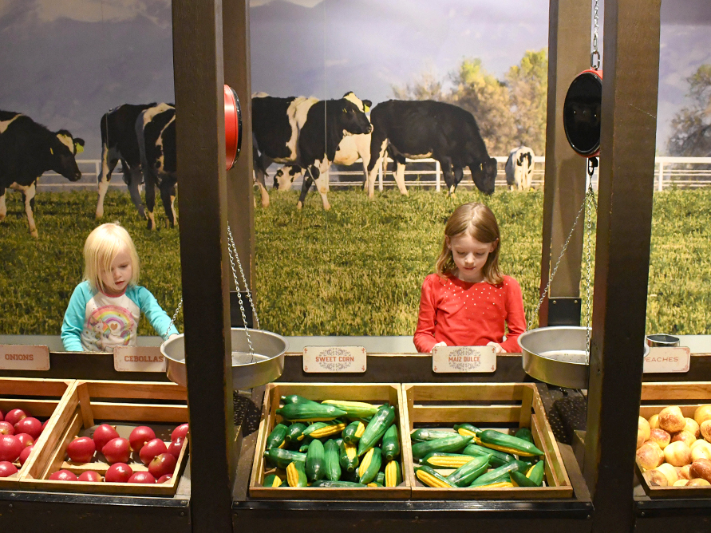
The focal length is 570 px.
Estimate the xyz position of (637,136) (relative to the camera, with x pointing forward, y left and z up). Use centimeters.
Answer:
(131, -66, 30)

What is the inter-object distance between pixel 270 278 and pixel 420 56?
5.97ft

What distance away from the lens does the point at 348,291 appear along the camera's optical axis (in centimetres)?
403

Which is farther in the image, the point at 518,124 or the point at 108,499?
the point at 518,124

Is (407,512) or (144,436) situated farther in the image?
(144,436)

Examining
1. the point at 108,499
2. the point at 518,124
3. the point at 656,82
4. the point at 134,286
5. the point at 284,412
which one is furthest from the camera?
the point at 518,124

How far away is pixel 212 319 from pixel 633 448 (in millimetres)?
1129

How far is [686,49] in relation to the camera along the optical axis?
3792 millimetres

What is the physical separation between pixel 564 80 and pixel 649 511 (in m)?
1.51

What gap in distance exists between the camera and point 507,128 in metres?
3.81

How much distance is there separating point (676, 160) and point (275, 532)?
3.73 m

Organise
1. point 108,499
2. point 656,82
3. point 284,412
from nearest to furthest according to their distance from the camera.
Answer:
1. point 656,82
2. point 108,499
3. point 284,412

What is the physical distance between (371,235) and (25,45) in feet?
8.90

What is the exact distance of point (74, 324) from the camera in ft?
8.77

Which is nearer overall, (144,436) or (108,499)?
(108,499)

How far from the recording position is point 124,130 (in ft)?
13.1

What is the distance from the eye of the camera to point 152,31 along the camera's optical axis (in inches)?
154

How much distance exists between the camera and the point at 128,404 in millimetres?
2027

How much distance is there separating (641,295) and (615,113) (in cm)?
44

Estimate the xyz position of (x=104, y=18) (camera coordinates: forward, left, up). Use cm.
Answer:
(390, 170, 168)

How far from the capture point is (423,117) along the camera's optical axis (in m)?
3.82

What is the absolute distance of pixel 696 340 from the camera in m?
4.12

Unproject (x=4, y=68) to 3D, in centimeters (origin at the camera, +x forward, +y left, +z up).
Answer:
(399, 242, 137)
